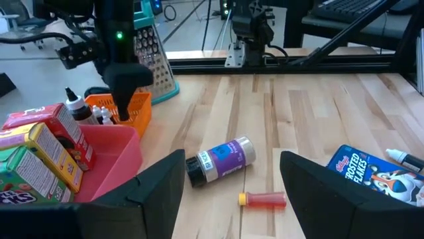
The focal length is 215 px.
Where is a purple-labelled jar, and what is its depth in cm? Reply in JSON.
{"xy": [222, 159], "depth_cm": 32.3}
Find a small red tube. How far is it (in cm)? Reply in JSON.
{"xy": [265, 198], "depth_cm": 29.9}
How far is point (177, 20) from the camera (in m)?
4.015
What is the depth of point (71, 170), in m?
0.343
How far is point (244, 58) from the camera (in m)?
0.606
